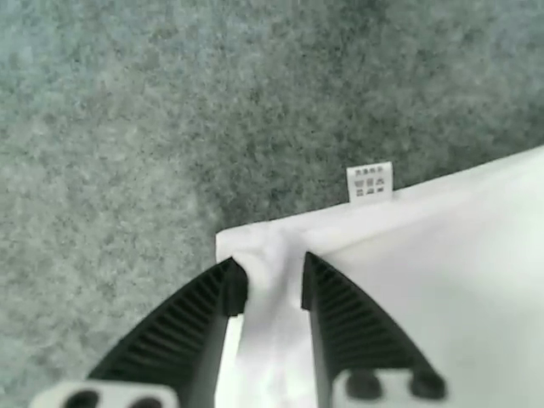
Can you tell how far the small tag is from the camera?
5.0 inches
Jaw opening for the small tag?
0.6 inches
